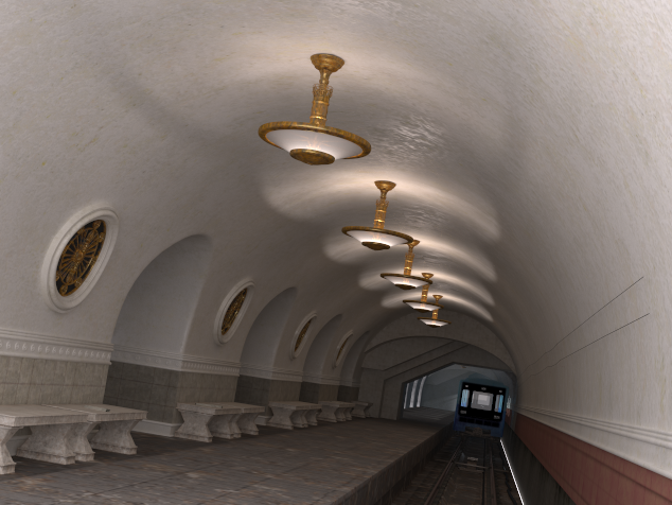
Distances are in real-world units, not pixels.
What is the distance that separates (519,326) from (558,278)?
381 inches

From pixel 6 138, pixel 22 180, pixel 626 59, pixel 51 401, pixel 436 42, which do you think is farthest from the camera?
pixel 51 401

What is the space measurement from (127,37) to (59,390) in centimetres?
431

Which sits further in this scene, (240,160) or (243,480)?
(240,160)

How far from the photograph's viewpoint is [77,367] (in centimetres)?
1045

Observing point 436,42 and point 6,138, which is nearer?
point 436,42

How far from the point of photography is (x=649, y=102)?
182 inches

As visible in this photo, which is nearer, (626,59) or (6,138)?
(626,59)

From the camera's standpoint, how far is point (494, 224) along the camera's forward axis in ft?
41.4

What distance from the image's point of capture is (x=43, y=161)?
27.2 feet

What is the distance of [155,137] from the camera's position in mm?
9388

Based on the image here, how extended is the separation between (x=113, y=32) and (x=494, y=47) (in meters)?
2.93

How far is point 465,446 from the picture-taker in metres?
43.0

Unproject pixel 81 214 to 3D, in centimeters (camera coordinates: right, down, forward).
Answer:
(-253, -37, 935)

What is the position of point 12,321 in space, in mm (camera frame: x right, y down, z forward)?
(-3077, 661, 8922)

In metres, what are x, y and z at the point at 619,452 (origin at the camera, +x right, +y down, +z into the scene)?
(2.18, 1.54, 7.15)

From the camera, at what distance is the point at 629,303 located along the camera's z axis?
6.87 meters

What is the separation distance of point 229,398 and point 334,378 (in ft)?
36.8

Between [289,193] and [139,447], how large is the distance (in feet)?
13.2

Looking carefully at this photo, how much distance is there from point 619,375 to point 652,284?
6.43ft

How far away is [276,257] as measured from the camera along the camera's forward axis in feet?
52.2

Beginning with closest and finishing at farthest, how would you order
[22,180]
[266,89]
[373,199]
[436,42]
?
[436,42], [22,180], [266,89], [373,199]

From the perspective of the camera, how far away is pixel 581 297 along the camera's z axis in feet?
31.3
